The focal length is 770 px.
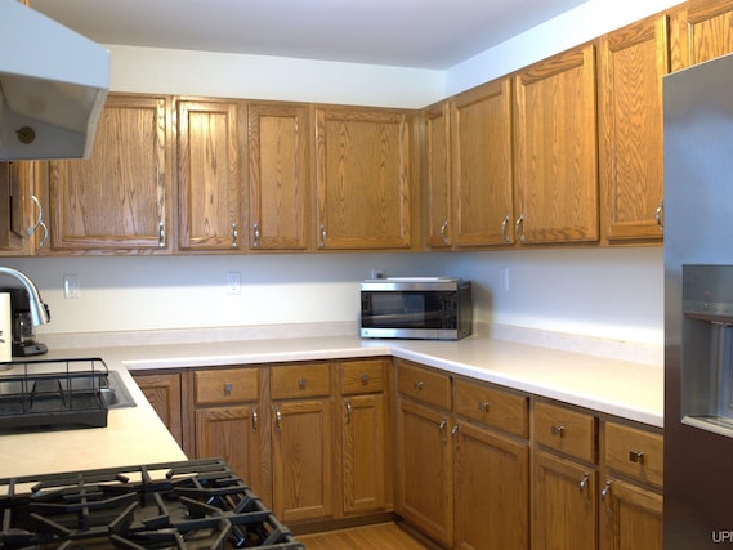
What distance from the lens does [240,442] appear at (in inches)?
136

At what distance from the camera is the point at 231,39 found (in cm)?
371

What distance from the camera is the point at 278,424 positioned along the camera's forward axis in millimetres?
3491

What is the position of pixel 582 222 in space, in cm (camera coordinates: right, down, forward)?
(77, -19, 275)

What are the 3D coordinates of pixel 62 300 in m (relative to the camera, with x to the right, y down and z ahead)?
(-1.48, 0.13, 3.77)

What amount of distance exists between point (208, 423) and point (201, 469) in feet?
6.63

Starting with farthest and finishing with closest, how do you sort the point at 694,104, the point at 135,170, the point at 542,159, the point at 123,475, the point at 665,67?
1. the point at 135,170
2. the point at 542,159
3. the point at 665,67
4. the point at 694,104
5. the point at 123,475

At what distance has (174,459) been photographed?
1.55 meters

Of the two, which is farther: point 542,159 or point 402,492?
point 402,492

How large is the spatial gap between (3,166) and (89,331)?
201 cm

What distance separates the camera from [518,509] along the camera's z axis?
2653 millimetres

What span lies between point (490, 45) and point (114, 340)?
2377 mm

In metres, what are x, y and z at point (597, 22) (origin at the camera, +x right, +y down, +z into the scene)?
(0.96, -1.05, 3.20)

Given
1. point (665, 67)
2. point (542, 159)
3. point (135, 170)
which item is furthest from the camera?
point (135, 170)

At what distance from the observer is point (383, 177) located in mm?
3919

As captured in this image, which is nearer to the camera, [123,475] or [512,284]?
[123,475]

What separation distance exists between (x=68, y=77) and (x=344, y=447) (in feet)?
9.24

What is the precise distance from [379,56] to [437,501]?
227 centimetres

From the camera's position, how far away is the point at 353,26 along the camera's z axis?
11.6 feet

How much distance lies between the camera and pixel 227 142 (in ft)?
12.0

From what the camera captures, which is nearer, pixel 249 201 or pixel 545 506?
pixel 545 506

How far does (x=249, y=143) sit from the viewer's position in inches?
145

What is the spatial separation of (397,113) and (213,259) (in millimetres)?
1207
